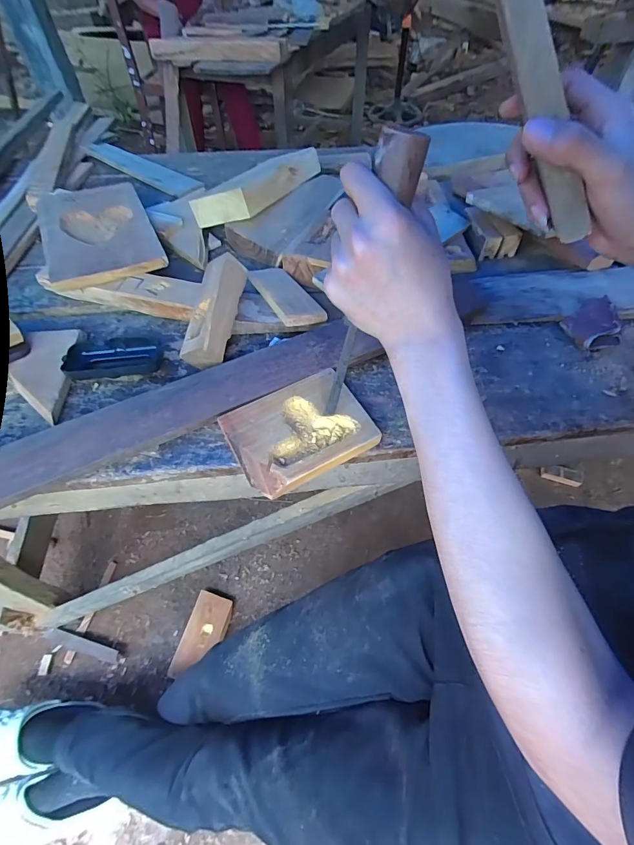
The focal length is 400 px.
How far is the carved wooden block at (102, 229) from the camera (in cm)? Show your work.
Edges: (43, 253), (154, 230)
Actual span ≈ 17.1 cm
Span in the image = √((154 - 43)² + (253 - 230)²) = 113 px
Distance = focal length × actual span / span in the image = 400 × 17.1 / 113 = 60.5 cm
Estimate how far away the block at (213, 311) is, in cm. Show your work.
Edges: (233, 256), (197, 368)
Actual span ≈ 14.8 cm
Span in the image = √((233 - 197)² + (368 - 256)²) = 118 px
Distance = focal length × actual span / span in the image = 400 × 14.8 / 118 = 50.2 cm
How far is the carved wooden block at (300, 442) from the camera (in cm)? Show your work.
Edges: (238, 463), (357, 400)
Actual span ≈ 14.4 cm
Span in the image = √((357 - 238)² + (463 - 400)²) = 135 px
Distance = focal length × actual span / span in the image = 400 × 14.4 / 135 = 42.7 cm
